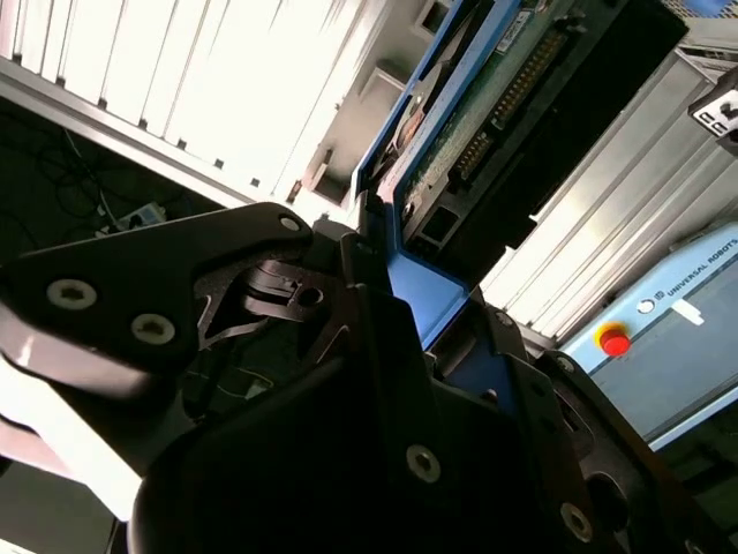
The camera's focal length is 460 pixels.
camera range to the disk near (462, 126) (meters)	0.13
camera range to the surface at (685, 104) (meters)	0.42
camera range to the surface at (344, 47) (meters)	0.40
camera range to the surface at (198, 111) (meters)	0.43
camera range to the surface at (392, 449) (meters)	0.07
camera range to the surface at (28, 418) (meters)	0.07
